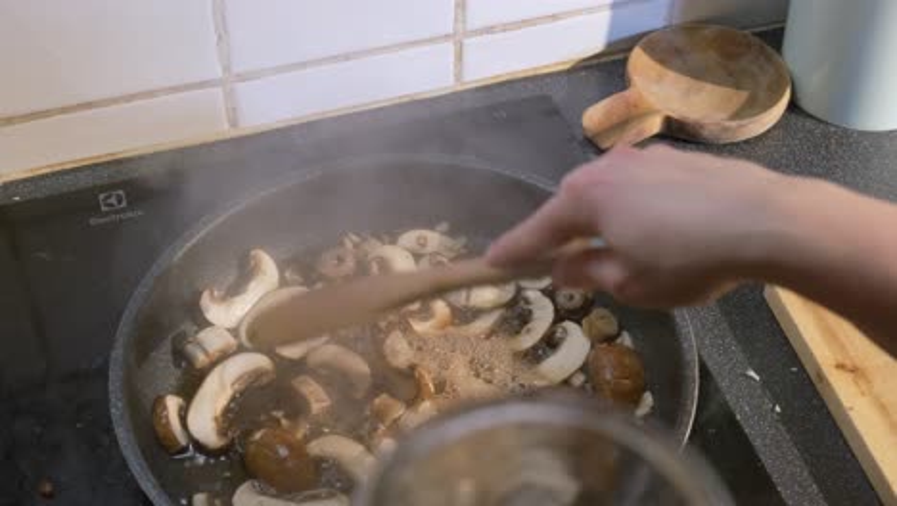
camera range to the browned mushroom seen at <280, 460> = 0.92 metres.
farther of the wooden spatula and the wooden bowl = The wooden bowl.
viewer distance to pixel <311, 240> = 1.05 metres.
